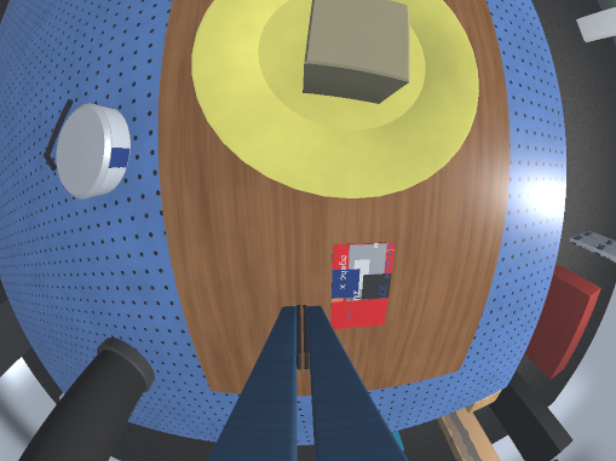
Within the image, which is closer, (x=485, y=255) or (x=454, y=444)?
(x=485, y=255)

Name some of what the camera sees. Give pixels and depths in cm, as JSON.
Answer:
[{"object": "card", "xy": [361, 284], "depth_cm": 20.6}, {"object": "hex key", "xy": [55, 136], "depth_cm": 14.9}, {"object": "plate", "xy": [329, 128], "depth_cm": 16.8}, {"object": "cube", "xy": [357, 49], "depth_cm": 10.2}, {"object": "can", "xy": [93, 150], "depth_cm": 13.3}]

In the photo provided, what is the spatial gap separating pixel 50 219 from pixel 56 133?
10.7 centimetres

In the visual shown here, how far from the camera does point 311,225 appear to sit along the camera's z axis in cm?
19.1

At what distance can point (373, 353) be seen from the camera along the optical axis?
0.230 m

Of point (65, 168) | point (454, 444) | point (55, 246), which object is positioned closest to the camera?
point (65, 168)

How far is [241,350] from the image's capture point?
22.3 cm

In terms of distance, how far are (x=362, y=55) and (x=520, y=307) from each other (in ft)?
1.180

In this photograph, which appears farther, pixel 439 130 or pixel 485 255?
pixel 485 255

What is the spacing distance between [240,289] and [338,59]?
0.621 feet

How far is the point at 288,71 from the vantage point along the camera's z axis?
0.510 feet

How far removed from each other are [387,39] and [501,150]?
0.557 feet

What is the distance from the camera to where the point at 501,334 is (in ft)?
0.794

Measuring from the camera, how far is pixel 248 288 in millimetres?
204

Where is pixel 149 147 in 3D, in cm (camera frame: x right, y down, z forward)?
(-13.6, -7.2, 16.9)

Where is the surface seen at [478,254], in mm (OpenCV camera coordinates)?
(175, 25, 205)

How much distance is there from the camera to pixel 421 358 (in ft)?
0.781

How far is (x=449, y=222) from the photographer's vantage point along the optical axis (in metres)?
0.195
